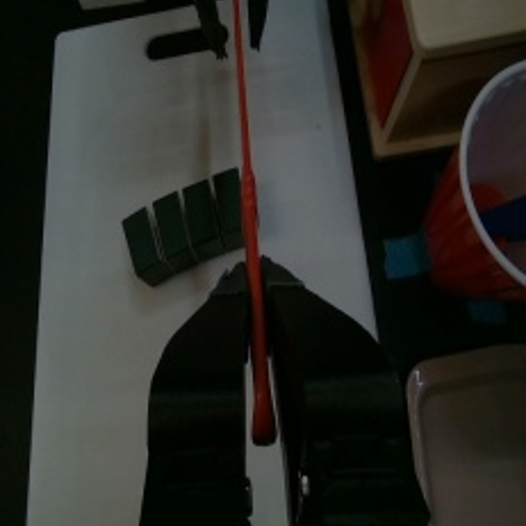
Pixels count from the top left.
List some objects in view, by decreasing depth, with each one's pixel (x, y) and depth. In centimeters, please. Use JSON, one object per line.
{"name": "blue object", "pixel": [406, 256], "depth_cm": 28.1}
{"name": "dark green block", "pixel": [228, 183], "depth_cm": 26.6}
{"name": "blue object", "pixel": [490, 313], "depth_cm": 26.4}
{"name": "dark green block", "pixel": [201, 219], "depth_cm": 26.1}
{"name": "dark green block", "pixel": [174, 242], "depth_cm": 25.9}
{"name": "dark green block", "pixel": [149, 263], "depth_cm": 25.7}
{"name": "red and white cup", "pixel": [488, 167], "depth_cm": 24.6}
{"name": "blue object", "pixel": [508, 219], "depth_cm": 21.9}

